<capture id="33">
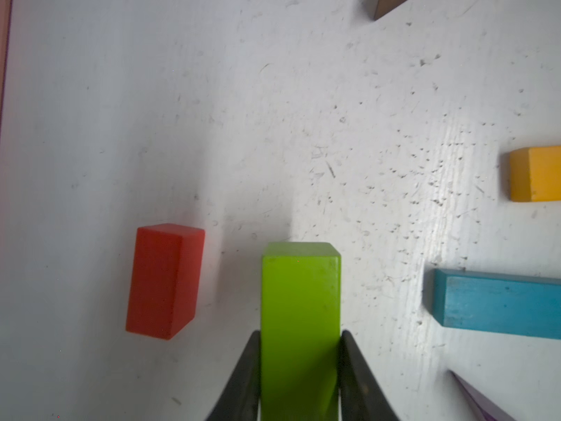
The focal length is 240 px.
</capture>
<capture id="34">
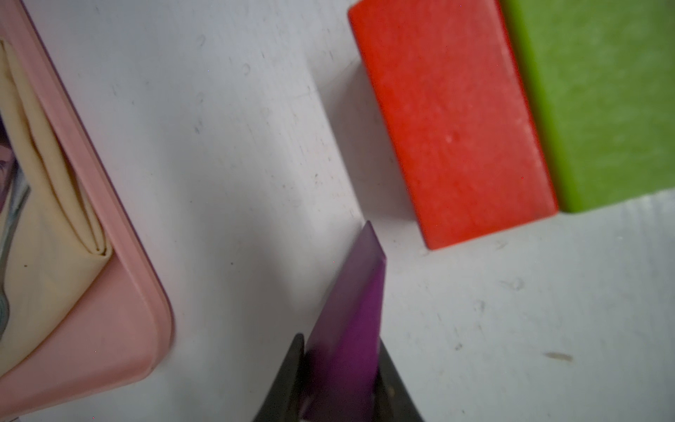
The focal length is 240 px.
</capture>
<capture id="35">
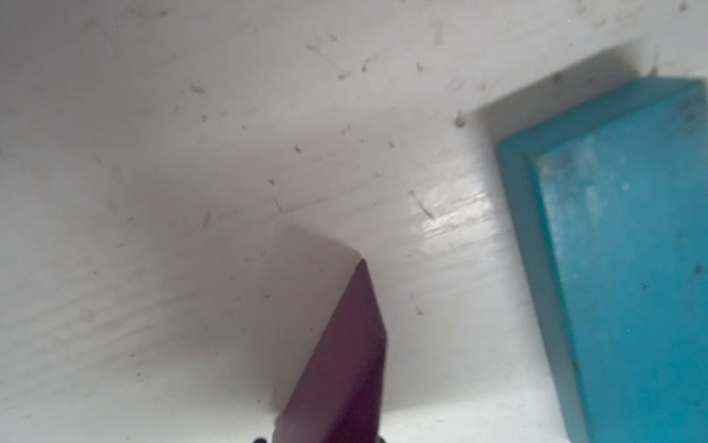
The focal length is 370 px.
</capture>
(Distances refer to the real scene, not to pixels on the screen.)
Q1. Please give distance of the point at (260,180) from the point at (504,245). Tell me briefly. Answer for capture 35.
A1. approx 6 cm

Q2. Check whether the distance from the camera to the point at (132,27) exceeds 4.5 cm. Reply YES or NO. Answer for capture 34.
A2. YES

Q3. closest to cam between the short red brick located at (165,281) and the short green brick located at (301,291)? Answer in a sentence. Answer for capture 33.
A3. The short green brick is closer.

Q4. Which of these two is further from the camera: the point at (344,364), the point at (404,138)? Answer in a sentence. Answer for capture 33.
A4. I think the point at (404,138).

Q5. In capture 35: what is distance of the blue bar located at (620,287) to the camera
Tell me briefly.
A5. 8 cm from the camera.

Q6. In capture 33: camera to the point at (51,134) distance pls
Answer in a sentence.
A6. I'd estimate 19 cm.

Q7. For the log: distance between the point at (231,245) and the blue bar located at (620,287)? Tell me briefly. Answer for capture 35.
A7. roughly 8 cm

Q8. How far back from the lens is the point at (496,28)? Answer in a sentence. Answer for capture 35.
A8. It's 7 cm away.

